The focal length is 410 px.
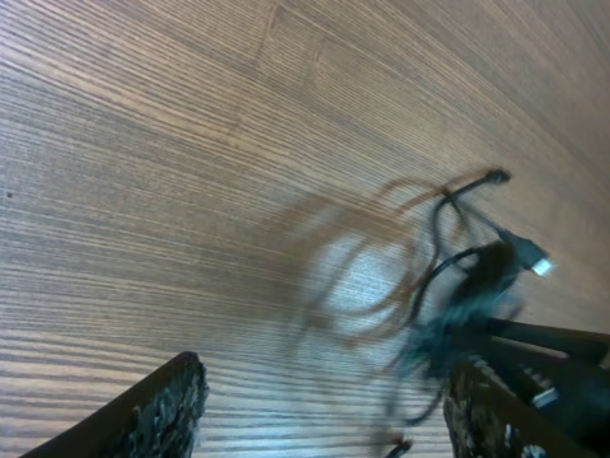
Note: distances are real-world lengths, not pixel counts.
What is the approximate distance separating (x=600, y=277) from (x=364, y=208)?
41.4cm

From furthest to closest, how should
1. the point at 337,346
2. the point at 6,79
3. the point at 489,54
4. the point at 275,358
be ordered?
the point at 489,54 → the point at 337,346 → the point at 275,358 → the point at 6,79

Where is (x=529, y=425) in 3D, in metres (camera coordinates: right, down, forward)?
(0.035, 0.031, 0.062)

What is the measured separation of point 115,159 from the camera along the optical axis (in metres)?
0.222

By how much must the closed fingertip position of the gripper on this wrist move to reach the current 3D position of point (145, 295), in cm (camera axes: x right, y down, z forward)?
(-9.5, 0.4, 14.4)

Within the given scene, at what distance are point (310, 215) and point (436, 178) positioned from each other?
0.416 feet

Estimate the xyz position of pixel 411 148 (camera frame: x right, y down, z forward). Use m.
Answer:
(0.085, -0.065, 0.326)

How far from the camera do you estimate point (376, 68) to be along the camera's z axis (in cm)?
30.0

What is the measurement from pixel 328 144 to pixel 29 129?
0.557ft

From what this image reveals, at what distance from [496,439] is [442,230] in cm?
30.2

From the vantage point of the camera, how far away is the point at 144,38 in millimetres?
223

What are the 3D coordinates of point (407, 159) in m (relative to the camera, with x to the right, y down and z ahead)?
(0.082, -0.055, 0.325)

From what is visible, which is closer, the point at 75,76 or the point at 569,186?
the point at 75,76

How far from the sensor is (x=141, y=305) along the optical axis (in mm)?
238

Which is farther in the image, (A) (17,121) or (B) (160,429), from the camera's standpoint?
(A) (17,121)

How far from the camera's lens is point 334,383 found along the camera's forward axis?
31.5 centimetres

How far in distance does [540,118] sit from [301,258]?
0.307 m

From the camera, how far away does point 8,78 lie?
197mm

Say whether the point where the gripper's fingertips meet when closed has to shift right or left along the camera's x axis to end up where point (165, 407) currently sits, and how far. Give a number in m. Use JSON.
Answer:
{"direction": "left", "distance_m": 0.030}

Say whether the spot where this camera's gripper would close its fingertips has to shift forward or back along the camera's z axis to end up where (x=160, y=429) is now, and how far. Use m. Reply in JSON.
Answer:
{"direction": "back", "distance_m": 0.019}

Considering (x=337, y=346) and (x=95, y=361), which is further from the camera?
(x=337, y=346)

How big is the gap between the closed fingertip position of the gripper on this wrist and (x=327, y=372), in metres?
0.228

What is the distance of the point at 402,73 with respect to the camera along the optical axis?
0.313 meters

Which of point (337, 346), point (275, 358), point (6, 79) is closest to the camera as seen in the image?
point (6, 79)

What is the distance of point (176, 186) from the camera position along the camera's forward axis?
0.240 metres

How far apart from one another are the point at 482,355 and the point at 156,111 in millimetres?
225

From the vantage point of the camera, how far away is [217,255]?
0.257 meters
